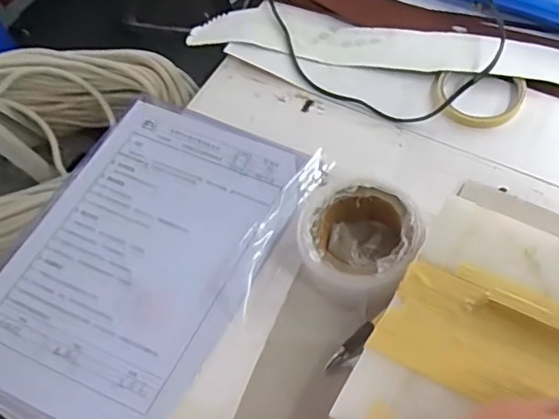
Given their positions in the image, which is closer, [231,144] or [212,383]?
[212,383]

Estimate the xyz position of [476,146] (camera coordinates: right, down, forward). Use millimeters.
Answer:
(189, -60, 522)

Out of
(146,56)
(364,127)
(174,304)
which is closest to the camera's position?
(174,304)

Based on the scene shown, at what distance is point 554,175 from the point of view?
1.625ft

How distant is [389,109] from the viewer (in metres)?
0.562

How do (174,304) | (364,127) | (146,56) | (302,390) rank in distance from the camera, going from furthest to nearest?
(146,56) → (364,127) → (174,304) → (302,390)

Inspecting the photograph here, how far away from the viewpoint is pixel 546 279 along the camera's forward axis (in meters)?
0.385

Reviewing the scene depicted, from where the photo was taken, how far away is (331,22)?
0.616 meters

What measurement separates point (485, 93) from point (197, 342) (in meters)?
0.363

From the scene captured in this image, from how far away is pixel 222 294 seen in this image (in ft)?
1.586

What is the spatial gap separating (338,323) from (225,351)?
94 millimetres

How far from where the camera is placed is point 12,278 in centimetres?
51.8

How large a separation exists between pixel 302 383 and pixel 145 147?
284mm

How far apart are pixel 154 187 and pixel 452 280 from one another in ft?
0.980

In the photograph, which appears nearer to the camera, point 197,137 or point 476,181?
point 476,181

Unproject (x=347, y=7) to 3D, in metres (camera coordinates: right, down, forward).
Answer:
(0.075, -0.217, 0.618)

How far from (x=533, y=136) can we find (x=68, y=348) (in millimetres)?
456

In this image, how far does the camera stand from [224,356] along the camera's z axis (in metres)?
0.458

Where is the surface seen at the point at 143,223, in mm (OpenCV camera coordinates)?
(-121, 14, 534)

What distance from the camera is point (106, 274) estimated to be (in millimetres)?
507

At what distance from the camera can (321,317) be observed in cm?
45.4

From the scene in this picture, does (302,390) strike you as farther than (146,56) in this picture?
No

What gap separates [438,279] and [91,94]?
655 mm
